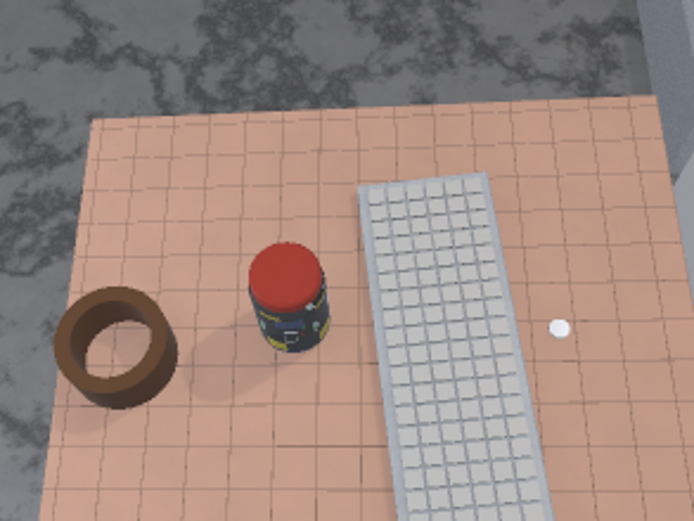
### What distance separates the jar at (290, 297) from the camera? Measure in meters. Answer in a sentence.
The z-distance from the camera to the jar at (290, 297) is 0.715 m.

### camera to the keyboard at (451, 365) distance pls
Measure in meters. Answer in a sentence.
Along the camera's viewing axis, the keyboard at (451, 365) is 0.779 m out.

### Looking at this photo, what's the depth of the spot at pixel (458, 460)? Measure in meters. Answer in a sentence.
The spot at pixel (458, 460) appears at a camera distance of 0.735 m.

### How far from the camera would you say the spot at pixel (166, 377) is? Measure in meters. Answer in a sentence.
The spot at pixel (166, 377) sits 0.785 m from the camera.

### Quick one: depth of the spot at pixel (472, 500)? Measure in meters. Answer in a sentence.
The camera depth at the spot at pixel (472, 500) is 0.722 m.

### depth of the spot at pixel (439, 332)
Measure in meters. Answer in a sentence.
Along the camera's viewing axis, the spot at pixel (439, 332) is 0.791 m out.

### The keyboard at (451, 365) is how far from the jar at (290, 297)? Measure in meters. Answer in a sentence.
The jar at (290, 297) and the keyboard at (451, 365) sit about 0.169 m from each other.

